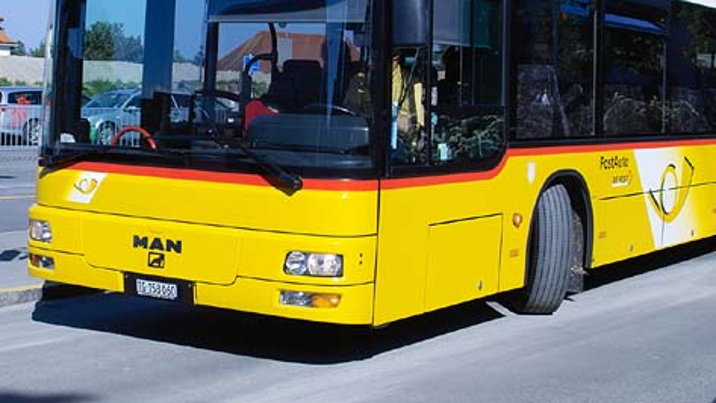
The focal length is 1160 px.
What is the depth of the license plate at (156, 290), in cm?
666.2
